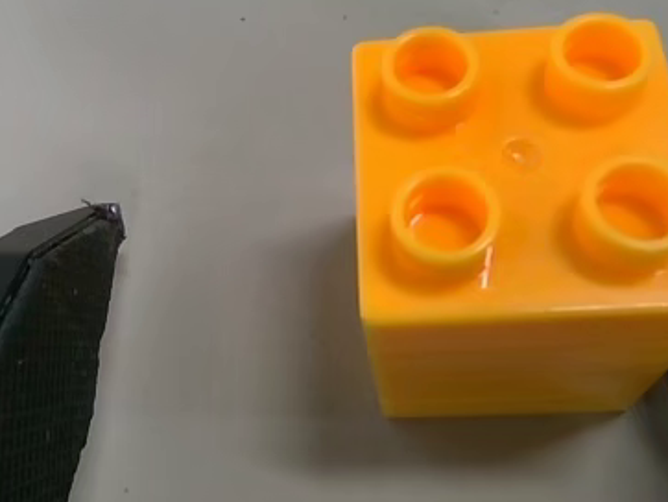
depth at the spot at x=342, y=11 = 5.0 inches
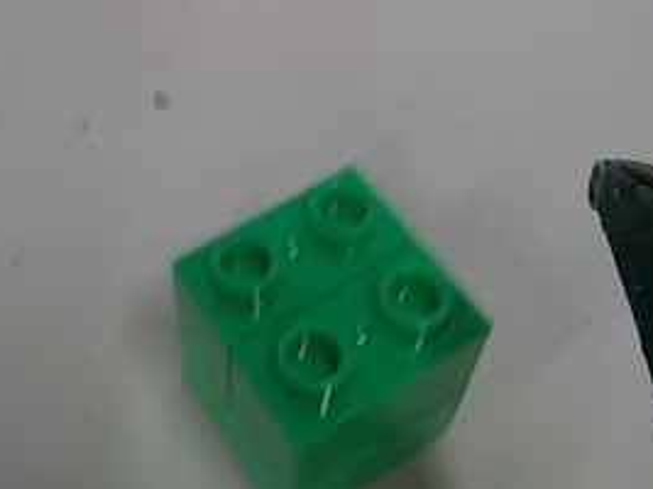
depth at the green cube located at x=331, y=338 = 4.8 inches
